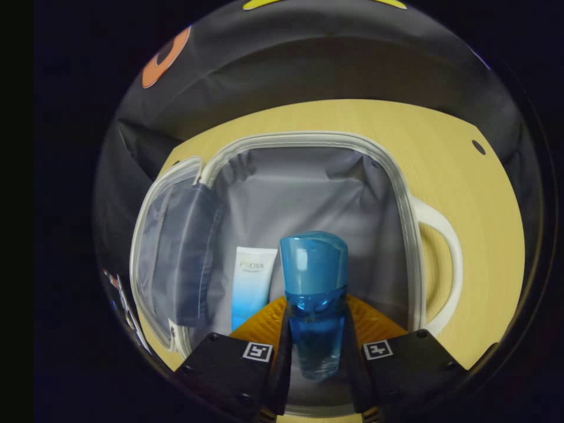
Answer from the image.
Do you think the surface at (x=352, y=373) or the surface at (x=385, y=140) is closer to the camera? The surface at (x=352, y=373).
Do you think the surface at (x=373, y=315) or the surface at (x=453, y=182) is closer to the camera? The surface at (x=373, y=315).
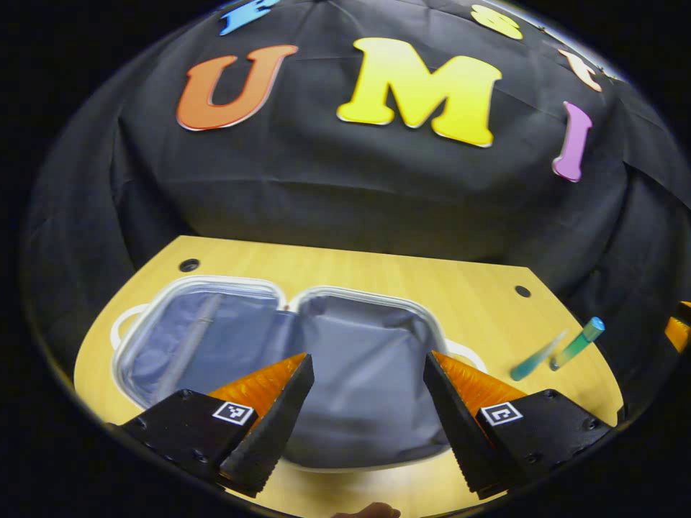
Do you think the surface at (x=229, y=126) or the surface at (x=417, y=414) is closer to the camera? The surface at (x=417, y=414).
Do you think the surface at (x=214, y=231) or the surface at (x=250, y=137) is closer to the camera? The surface at (x=250, y=137).
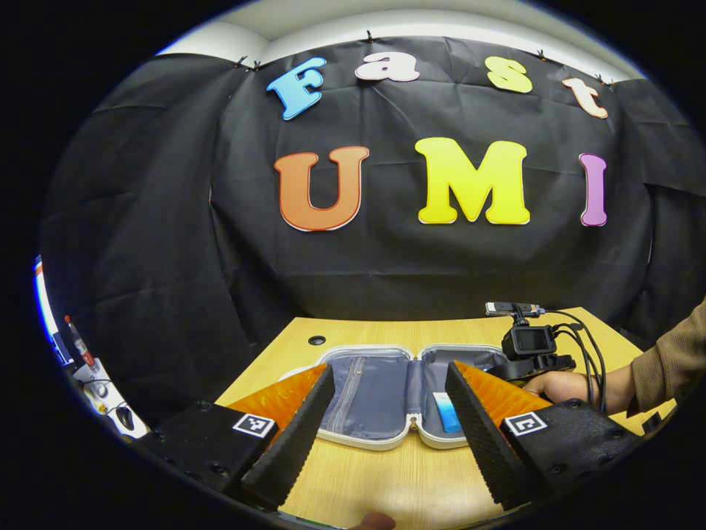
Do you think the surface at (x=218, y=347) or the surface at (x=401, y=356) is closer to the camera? The surface at (x=401, y=356).
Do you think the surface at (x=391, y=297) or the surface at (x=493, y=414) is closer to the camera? The surface at (x=493, y=414).
